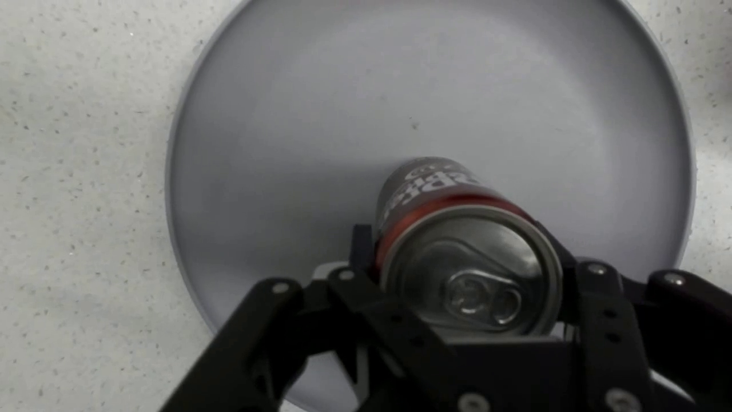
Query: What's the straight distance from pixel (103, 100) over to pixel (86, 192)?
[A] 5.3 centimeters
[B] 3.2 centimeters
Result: A
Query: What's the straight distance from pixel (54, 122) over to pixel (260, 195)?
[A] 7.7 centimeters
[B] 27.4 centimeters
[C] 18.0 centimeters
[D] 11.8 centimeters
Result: D
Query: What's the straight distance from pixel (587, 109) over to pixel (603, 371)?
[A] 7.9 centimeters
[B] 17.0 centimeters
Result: B
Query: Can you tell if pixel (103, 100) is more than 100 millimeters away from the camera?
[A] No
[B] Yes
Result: B
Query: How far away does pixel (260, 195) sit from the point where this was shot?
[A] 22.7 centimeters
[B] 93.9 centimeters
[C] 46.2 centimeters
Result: A
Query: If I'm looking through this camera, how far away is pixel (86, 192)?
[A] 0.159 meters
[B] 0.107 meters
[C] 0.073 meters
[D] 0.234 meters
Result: D
